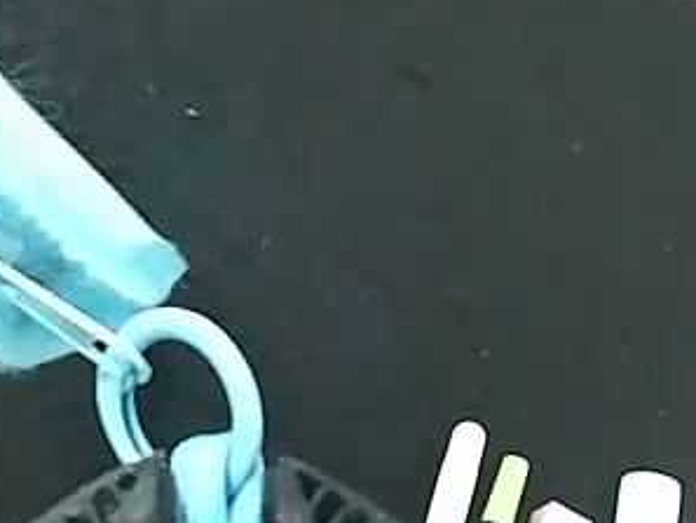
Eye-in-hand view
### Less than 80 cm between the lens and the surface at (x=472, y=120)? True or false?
true

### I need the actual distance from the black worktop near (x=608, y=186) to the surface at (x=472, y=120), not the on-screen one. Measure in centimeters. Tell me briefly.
Approximately 5.9 cm.

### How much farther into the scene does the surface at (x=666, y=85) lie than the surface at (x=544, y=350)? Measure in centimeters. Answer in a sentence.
My estimate is 6.1 cm.

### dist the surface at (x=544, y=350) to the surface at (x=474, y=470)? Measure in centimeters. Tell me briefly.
5.4 cm or so.

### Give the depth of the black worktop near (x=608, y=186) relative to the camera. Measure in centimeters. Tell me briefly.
41.5 cm from the camera.

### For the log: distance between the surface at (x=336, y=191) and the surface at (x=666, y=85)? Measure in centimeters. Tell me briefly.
approx 15.4 cm

